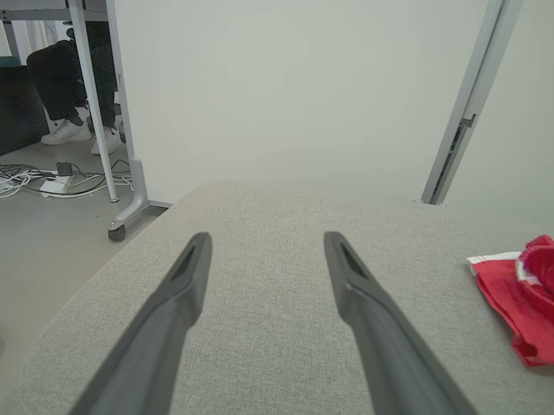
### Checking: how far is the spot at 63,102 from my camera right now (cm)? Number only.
188.8

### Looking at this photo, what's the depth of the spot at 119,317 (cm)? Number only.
26.5

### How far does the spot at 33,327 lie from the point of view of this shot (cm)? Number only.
65.5

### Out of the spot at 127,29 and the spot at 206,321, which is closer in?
spot at 206,321

